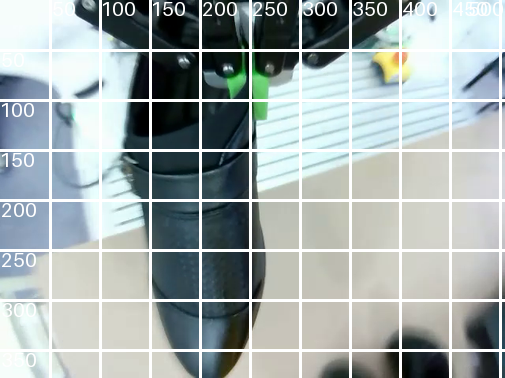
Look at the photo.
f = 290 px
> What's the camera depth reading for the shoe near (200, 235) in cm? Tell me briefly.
12.9 cm or so.
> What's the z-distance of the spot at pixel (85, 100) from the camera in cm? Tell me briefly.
39.3 cm from the camera.
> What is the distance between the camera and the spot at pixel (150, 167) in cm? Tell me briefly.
Close to 11.6 cm.
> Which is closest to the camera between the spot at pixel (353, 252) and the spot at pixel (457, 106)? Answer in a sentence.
The spot at pixel (353, 252) is nearer the lens.
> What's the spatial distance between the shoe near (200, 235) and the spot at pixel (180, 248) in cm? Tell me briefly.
Around 1.3 cm.
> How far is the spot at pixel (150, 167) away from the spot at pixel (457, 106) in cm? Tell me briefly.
About 87.2 cm.
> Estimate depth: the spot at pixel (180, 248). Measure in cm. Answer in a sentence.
It's 13.2 cm away.
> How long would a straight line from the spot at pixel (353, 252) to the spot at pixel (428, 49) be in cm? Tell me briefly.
58.6 cm
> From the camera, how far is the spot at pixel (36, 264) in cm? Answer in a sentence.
That's 35.8 cm.
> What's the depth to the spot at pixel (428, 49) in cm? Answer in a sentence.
It's 59.4 cm away.
